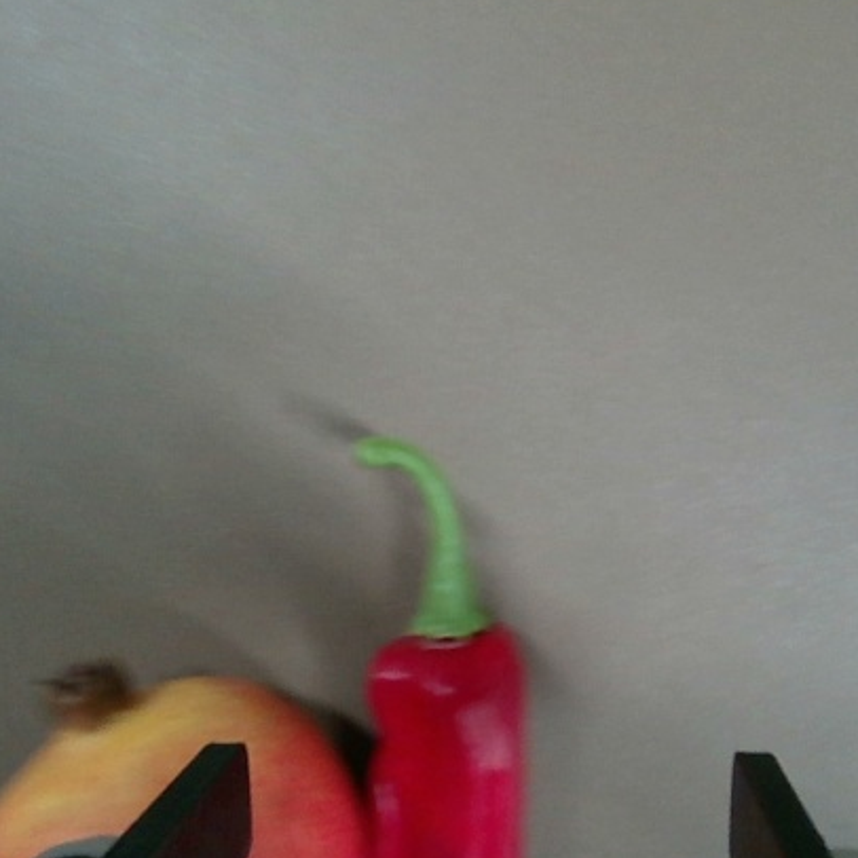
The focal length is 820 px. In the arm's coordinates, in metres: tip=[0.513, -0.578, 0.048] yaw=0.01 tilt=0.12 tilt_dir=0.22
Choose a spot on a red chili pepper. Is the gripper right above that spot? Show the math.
Red chili pepper: pixel (440, 797)
Going straight down, the gripper lands at: (489, 771)
Gap right in the image ≈ -0.011 m
Gap up in the image ≈ -0.004 m
Image right, in the arm's axes = (cos(yaw), sin(yaw)) = (cos(0.01), sin(0.01)) = (1.000, 0.010)
Image up, in the arm's axes = (-sin(yaw), cos(yaw)) = (-0.010, 1.000)
Move = gap right × image right + gap up × image up = -0.011 × (1.000, 0.010) + (-0.004) × (-0.010, 1.000) = (-0.011, -0.004) m
Target = tip + move = (0.513, -0.578) + (-0.011, -0.004) = (0.502, -0.582) m
Distance to move = √((-0.011)² + (-0.004)²) = 0.012 m
Lined up (within 0.02 m)? 0.012 < 0.02, so yes
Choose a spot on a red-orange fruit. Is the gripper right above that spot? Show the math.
Red-orange fruit: pixel (292, 844)
Going straight down, the gripper lands at: (489, 771)
Gap right in the image ≈ -0.039 m
Gap up in the image ≈ -0.006 m
Image right, in the arm's axes = (cos(yaw), sin(yaw)) = (cos(0.01), sin(0.01)) = (1.000, 0.010)
Image up, in the arm's axes = (-sin(yaw), cos(yaw)) = (-0.010, 1.000)
Move = gap right × image right + gap up × image up = -0.039 × (1.000, 0.010) + (-0.006) × (-0.010, 1.000) = (-0.039, -0.006) m
Target = tip + move = (0.513, -0.578) + (-0.039, -0.006) = (0.474, -0.584) m
Distance to move = √((-0.039)² + (-0.006)²) = 0.039 m
Lined up (within 0.02 m)? 0.039 ≥ 0.02, so no
